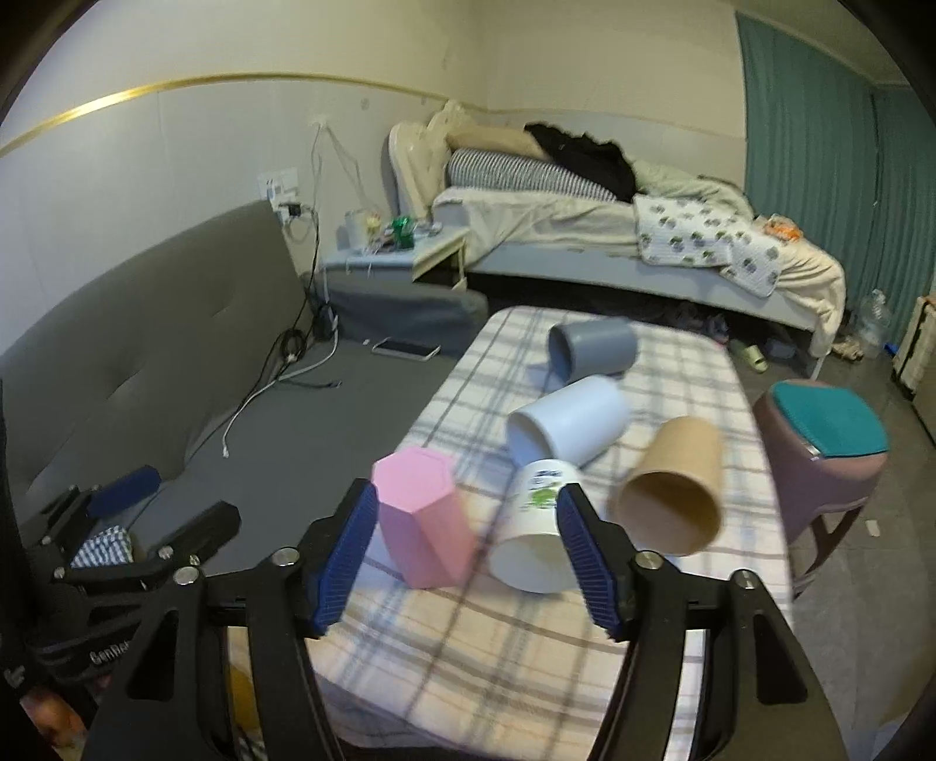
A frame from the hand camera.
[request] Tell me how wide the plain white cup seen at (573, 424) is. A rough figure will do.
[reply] 65 millimetres
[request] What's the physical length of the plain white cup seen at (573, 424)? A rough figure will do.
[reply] 119 millimetres
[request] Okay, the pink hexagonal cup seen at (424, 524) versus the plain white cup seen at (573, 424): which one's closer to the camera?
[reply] the pink hexagonal cup
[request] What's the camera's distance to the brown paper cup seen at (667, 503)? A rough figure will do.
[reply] 276 millimetres
